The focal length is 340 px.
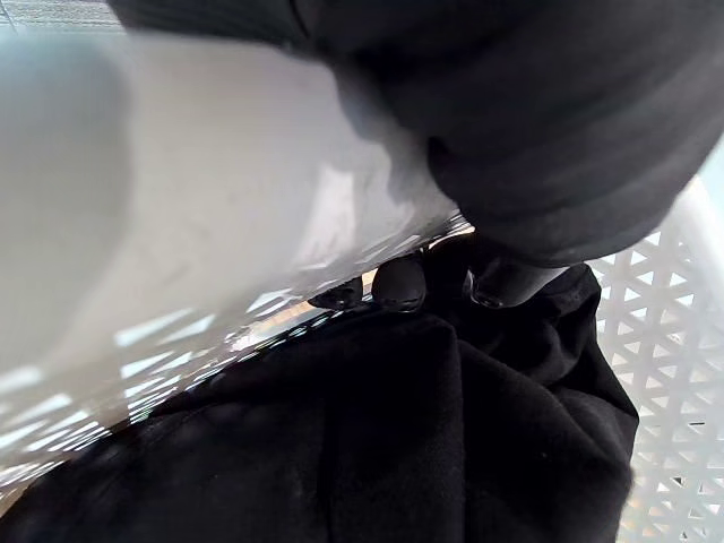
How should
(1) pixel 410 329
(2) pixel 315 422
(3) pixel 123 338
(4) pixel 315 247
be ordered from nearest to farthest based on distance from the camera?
(3) pixel 123 338 < (4) pixel 315 247 < (2) pixel 315 422 < (1) pixel 410 329

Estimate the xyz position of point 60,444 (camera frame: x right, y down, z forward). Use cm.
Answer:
(-7.7, 4.0, 8.4)

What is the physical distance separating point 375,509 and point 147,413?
7.8 cm

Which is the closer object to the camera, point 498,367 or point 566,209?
point 566,209

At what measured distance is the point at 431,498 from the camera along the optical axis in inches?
2.96

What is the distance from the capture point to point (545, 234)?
0.218ft

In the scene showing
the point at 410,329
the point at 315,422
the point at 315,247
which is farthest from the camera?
the point at 410,329

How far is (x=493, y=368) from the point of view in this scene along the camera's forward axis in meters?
0.104

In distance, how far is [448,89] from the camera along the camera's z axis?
0.046m

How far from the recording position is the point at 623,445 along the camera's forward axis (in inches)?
3.93

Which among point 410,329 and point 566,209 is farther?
point 410,329

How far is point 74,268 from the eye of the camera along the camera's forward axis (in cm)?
4.2

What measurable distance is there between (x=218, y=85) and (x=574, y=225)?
0.062 meters

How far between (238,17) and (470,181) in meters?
0.042

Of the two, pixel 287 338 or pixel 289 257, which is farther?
pixel 287 338

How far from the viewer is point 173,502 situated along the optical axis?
3.43 inches

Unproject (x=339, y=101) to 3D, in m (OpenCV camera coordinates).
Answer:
(-0.005, -0.028, 0.053)

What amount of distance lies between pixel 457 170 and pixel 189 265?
0.152 ft

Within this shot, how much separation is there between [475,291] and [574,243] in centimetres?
3.6

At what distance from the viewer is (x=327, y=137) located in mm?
54

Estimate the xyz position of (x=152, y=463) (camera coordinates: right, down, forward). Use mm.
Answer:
(-62, 52, 97)

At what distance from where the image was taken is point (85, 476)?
97 millimetres

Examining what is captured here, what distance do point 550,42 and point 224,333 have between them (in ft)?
0.252
